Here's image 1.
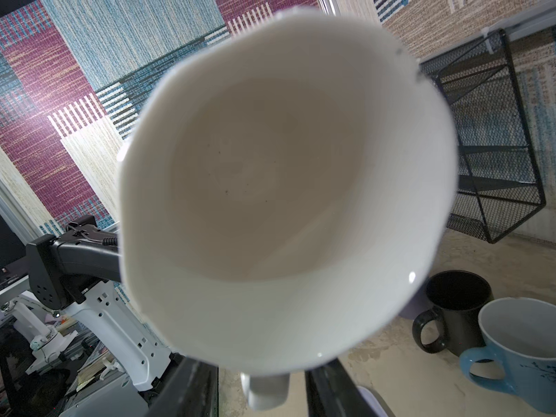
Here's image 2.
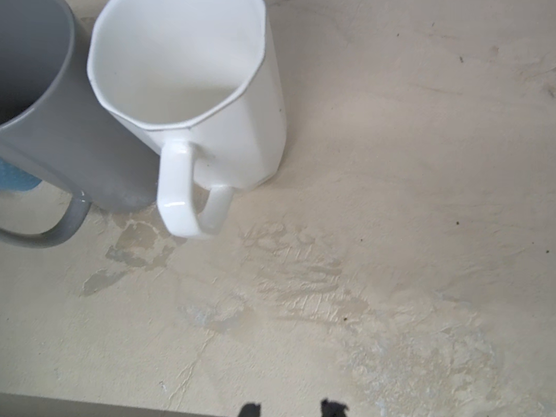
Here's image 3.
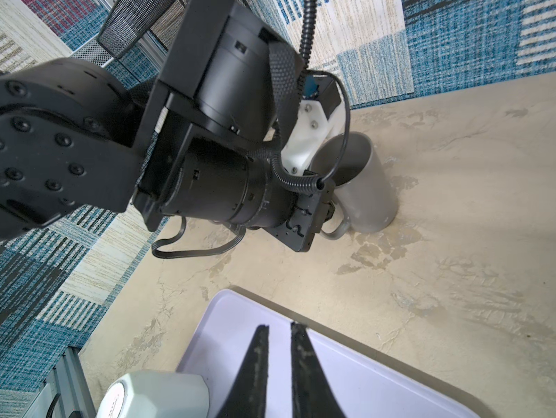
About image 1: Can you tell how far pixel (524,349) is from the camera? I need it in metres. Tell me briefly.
Measured from the camera, pixel (524,349) is 0.34m away.
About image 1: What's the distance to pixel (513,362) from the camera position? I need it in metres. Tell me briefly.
Pixel (513,362) sits 0.28m from the camera.
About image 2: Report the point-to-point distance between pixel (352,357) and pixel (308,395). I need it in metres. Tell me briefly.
The distance separating pixel (352,357) and pixel (308,395) is roughly 0.03m.
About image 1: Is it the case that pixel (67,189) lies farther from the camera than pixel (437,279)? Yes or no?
Yes
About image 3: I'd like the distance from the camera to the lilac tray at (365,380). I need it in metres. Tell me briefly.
The lilac tray at (365,380) lies at roughly 0.25m from the camera.
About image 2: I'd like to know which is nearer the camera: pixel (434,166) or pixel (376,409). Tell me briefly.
Of pixel (376,409) and pixel (434,166), the one nearer the lens is pixel (376,409).
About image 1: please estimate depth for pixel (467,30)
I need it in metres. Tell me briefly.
Pixel (467,30) sits 0.44m from the camera.
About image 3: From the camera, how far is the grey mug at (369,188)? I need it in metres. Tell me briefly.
The distance between the lens and the grey mug at (369,188) is 0.27m.
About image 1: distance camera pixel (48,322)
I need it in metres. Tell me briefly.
From where the picture was taken, pixel (48,322) is about 1.15m away.
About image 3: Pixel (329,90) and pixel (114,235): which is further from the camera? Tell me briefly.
Of pixel (329,90) and pixel (114,235), the one farther from the camera is pixel (114,235).
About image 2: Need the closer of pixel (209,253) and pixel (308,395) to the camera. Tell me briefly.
From the camera's viewpoint, the closer of pixel (209,253) and pixel (308,395) is pixel (308,395).
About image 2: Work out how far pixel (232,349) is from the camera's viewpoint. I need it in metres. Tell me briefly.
Relative to the camera, pixel (232,349) sits at a depth of 0.23m.
